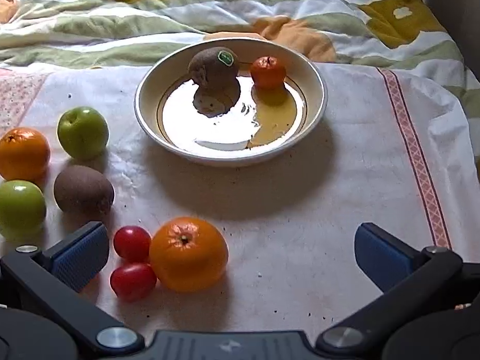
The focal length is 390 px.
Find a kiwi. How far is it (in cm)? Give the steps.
Position in the image: (214, 69)
Edge pixels: (189, 71), (238, 65)
Apparent span = √((238 − 189)² + (71 − 65)²) = 49 px
True span ≈ 5.4 cm
Distance = focal length × true span / apparent span = 390 × 5.4 / 49 = 43.0 cm
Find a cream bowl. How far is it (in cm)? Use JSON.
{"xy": [311, 122], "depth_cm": 35.1}
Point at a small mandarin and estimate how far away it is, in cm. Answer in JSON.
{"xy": [268, 72], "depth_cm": 41.7}
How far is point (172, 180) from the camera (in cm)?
36.0
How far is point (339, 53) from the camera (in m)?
0.775
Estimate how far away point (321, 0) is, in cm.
87.9
